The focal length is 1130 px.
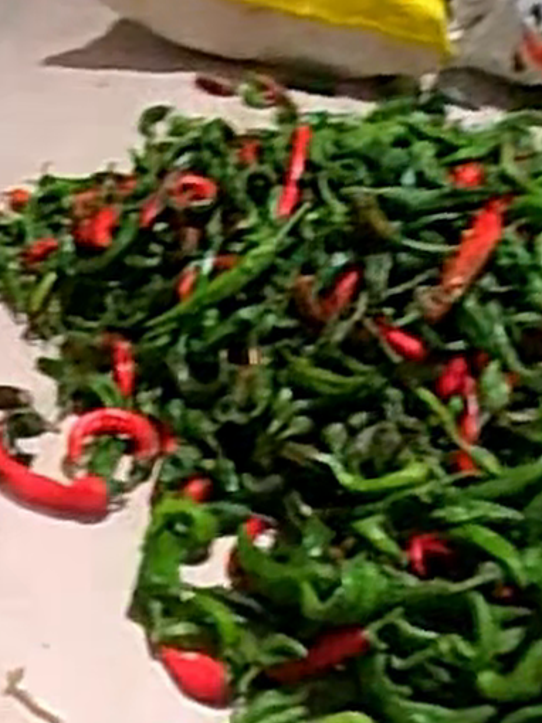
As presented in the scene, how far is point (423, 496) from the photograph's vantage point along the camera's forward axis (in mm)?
822

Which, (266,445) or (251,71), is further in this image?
(251,71)

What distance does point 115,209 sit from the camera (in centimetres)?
109.0

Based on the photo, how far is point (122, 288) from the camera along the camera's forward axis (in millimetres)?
1068

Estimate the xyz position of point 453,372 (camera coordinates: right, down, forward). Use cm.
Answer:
(14.1, 0.7, 88.8)

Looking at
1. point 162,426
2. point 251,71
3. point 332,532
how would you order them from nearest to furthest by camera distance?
point 332,532, point 162,426, point 251,71

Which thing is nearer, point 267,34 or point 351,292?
point 351,292

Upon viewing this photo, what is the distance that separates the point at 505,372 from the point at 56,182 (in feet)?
2.062

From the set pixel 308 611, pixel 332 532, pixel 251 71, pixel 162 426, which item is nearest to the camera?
pixel 308 611

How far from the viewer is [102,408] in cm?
96.8

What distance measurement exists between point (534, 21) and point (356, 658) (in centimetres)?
100.4

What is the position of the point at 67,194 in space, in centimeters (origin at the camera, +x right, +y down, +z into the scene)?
(-23.0, -18.9, 126.4)

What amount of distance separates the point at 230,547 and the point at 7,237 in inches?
20.11

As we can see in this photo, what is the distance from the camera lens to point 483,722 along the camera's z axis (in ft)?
2.275

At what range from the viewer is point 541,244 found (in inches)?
37.02

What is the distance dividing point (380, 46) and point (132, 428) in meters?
0.869

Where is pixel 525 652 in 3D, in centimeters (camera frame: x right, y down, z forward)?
(15.1, 17.3, 69.8)

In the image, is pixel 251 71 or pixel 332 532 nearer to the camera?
pixel 332 532

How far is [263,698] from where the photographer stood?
75.4 centimetres

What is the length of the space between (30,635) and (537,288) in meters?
0.463

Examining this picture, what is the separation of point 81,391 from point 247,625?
11.53 inches

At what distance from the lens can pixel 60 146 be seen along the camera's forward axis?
4.624ft

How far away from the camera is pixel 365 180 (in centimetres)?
99.1
